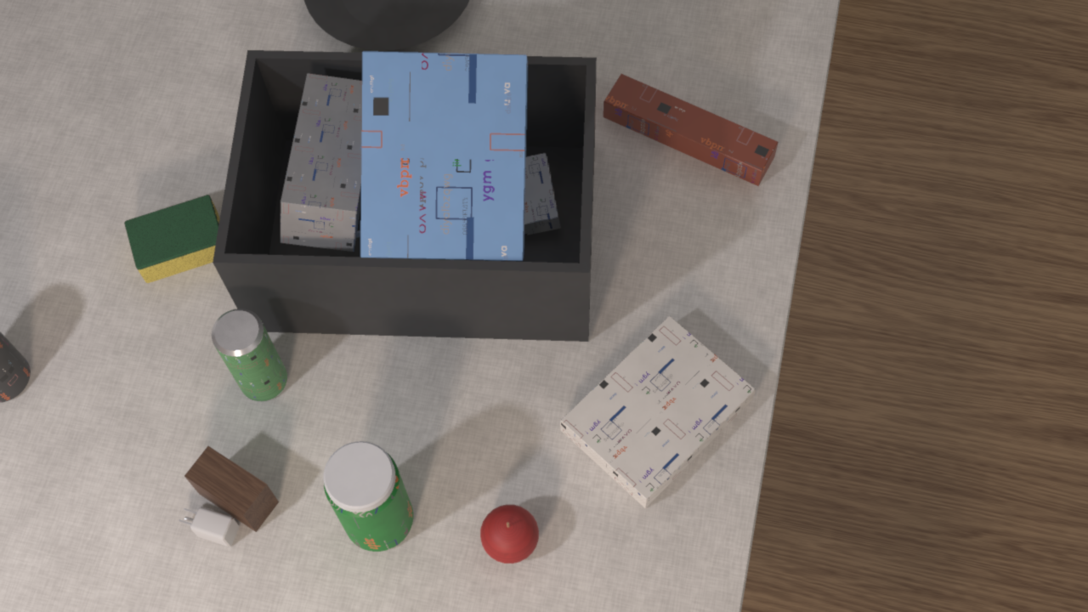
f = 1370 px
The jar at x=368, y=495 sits 1.29 m from the camera.
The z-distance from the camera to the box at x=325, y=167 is 1.39 m.
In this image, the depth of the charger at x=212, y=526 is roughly 1.40 m.
